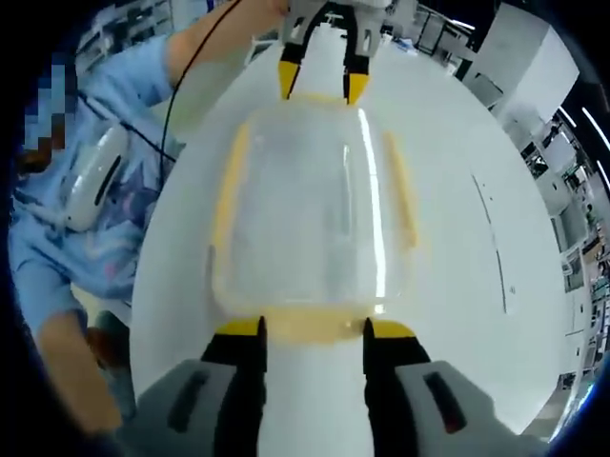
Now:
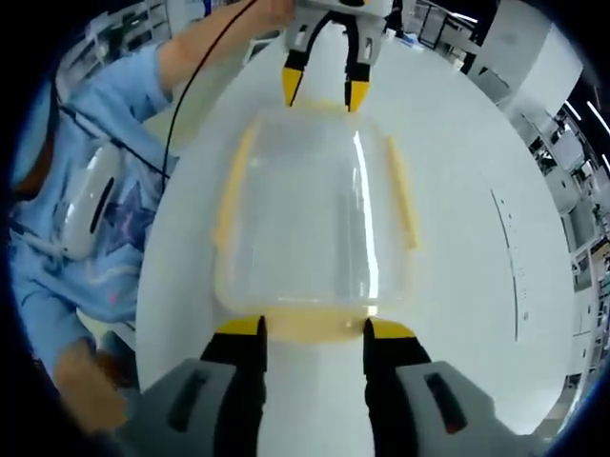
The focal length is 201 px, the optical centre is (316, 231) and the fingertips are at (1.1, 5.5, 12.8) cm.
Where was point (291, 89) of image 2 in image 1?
[287, 81]
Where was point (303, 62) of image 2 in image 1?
[300, 55]
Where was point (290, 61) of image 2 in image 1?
[286, 54]
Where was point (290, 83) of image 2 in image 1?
[286, 75]
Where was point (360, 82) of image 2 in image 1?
[359, 74]
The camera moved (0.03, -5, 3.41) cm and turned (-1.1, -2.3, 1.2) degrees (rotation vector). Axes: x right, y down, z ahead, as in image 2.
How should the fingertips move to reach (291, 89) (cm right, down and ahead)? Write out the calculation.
Match in image 1: (287, 81)
Lens distortion: too large to triangulate
Estimated depth: about 16.7 cm
Right of the camera: about -2.6 cm
Down from the camera: about -14.6 cm
From the fingertips = (right, down, depth) - fingertips = (-2.6, -14.6, 16.7) - (1.1, 5.5, 12.8) = (-3.7, -20.1, 3.9) cm
Between the fingers? no
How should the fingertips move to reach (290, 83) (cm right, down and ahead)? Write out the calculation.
Match in image 1: (286, 75)
Lens distortion: too large to triangulate
Estimated depth: about 16.2 cm
Right of the camera: about -2.7 cm
Down from the camera: about -15.1 cm
From the fingertips = (right, down, depth) - fingertips = (-2.7, -15.1, 16.2) - (1.1, 5.5, 12.8) = (-3.8, -20.6, 3.4) cm
Between the fingers? no
